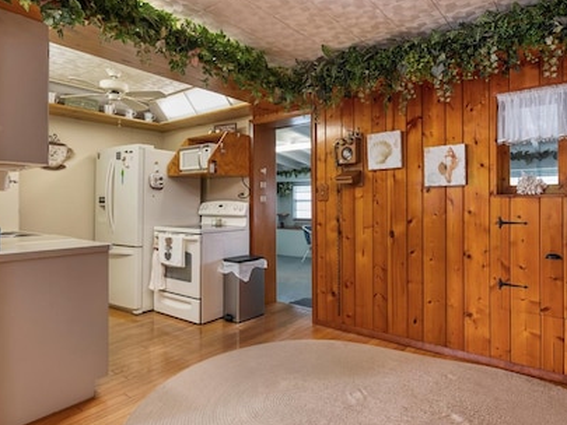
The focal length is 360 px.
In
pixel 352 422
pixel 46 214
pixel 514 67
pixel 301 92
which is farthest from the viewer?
pixel 46 214

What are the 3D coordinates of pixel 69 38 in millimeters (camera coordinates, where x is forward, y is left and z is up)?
(2645, 1438, 1200)

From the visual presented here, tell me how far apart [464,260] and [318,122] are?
6.55 ft

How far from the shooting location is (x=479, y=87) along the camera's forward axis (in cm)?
266

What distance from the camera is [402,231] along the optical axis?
10.4ft

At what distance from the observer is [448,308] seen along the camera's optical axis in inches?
115

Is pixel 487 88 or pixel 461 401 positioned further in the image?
pixel 487 88

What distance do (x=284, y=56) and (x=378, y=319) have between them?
2602 mm

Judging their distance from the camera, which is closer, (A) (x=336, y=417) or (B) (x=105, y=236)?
(A) (x=336, y=417)

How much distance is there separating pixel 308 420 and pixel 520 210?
2.06 meters

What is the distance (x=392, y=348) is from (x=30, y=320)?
2.59 m

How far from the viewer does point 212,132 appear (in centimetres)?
473

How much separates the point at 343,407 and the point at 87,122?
183 inches

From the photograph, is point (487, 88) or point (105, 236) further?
point (105, 236)

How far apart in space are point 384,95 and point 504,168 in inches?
48.0

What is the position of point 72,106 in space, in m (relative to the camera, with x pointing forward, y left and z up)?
(4.48, 2.39, 1.23)

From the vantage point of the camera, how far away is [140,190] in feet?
14.5

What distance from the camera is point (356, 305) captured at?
139 inches

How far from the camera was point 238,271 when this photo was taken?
12.8 ft

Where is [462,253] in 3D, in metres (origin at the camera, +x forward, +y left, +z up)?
(2.82, -1.49, -0.34)

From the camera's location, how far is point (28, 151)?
225 centimetres

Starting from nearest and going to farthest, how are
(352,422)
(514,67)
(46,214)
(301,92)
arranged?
1. (352,422)
2. (514,67)
3. (301,92)
4. (46,214)

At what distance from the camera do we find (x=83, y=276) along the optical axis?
2.46 metres
